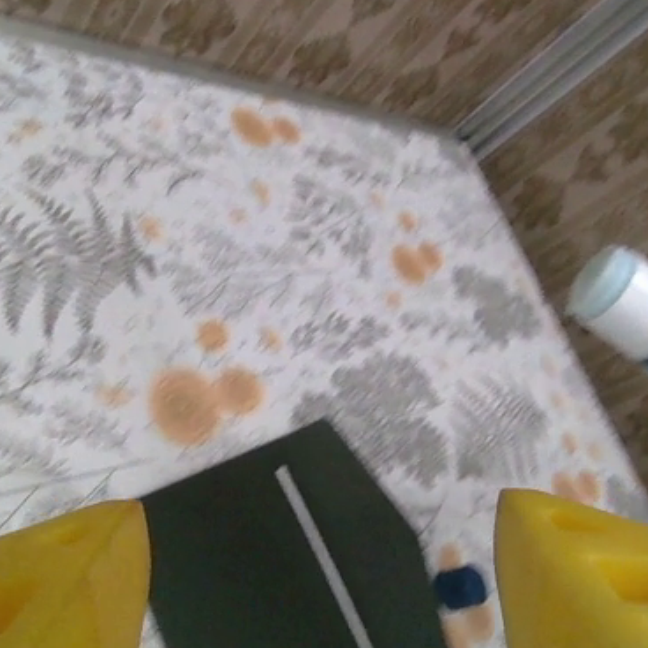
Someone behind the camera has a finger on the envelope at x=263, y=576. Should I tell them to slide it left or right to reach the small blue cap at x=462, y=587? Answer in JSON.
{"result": "right"}
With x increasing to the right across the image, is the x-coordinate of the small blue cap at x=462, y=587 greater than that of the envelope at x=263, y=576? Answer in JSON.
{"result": "yes"}
